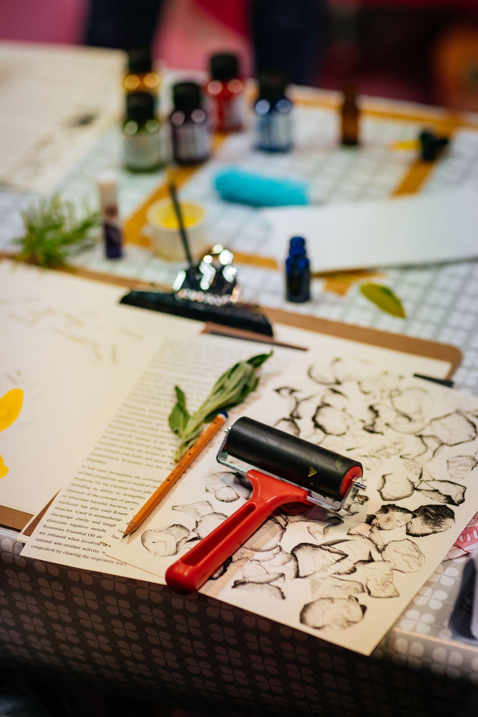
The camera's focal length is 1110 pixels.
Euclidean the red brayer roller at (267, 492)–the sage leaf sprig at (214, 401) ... 4.3 in.
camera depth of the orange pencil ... 31.2 in.
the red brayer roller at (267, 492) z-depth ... 30.1 in.
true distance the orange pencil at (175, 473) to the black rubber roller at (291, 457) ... 3.4 in.
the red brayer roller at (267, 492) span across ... 3.8 in.
